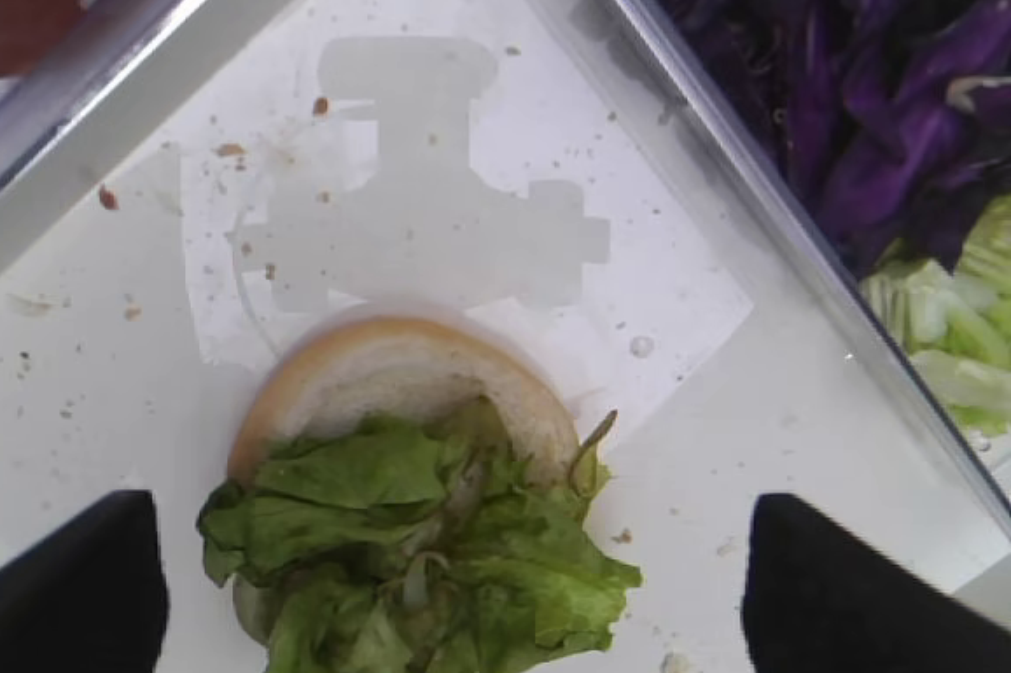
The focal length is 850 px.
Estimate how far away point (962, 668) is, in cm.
7.6
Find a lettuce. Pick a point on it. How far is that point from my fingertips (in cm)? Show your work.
Where the fingertips would meet: at (455, 559), depth ~ 11.9 cm
Lettuce: at (406, 575), depth ~ 19.2 cm
Forward = object depth - fingertip depth = 19.2 - 11.9 = 7.3 cm
Right of the fingertips ~ -1.1 cm
Down from the fingertips ~ 2.4 cm
Straight-line distance = sqrt(forward**2 + right**2 + down**2) = sqrt(7.3**2 + (-1.1)**2 + 2.4**2) = 7.8 cm
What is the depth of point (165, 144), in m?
0.198
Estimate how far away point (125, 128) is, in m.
0.191
